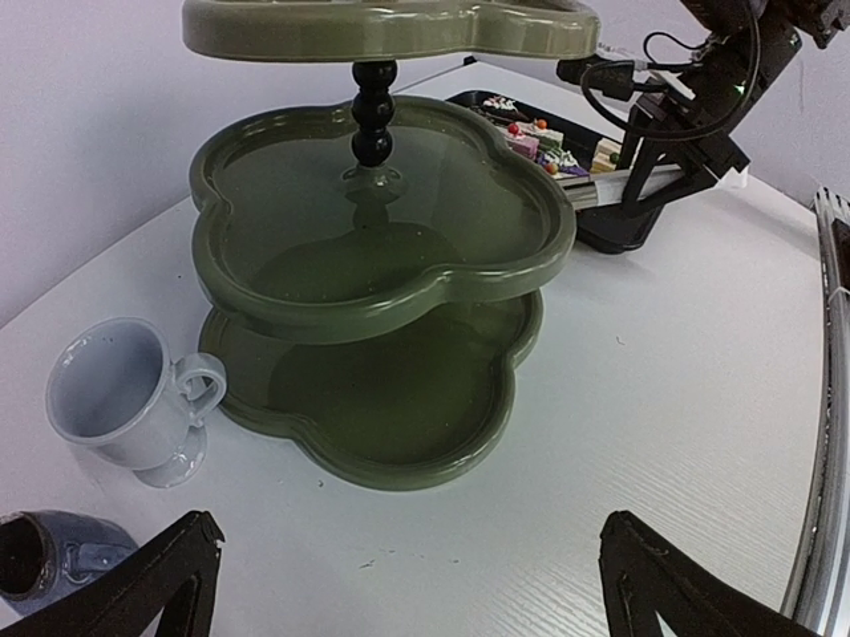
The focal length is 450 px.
Which way should the gripper move sideways to bump into the white cup at (125,404), right or left, from the camera's view? Answer in JSON. Answer: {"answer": "left"}
If the camera pans steadily, which direction, left or right, makes the blue cup at (55,551) drop out of view soonest? Answer in JSON. Answer: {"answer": "right"}
When listing objects in order starting from the image's right edge, does the white cup at (125,404) come before or after the gripper? Answer in JSON. Answer: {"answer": "after"}
